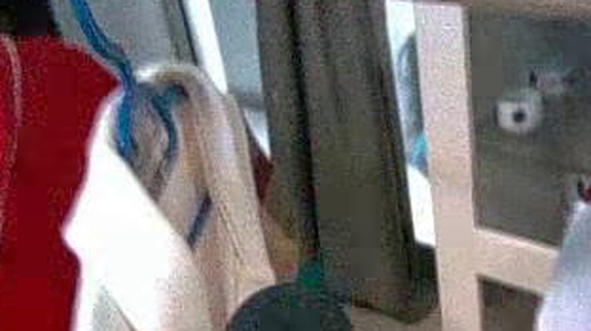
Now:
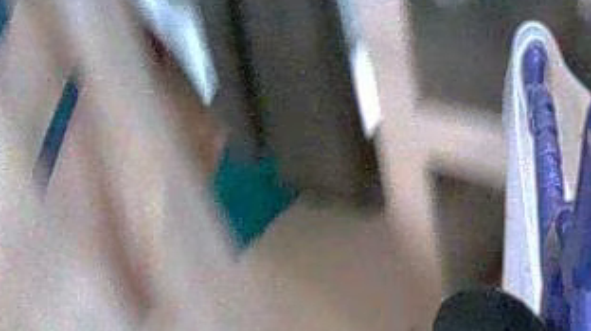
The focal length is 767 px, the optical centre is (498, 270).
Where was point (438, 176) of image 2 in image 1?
[490, 290]
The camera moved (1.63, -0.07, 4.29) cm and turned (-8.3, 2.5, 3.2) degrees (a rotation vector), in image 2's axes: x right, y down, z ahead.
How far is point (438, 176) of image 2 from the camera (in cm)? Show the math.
Same point in image 1: (490, 290)
Lens distortion: small
Without the rotation = (490, 290) rotated by (8.3, -2.5, -3.2) degrees = (454, 180)
Shift in x = 454 − 438 = 16 px
Pixels from centre = 454 − 498 = -44 px
Depth = (focal length × move right − pixels from centre × move ahead) / shift = (767 × 1.63 − (-44) × 4.29) / 16 = (1250.21 − (-188.76)) / 16 = 1438.97 / 16 = 89.9 cm
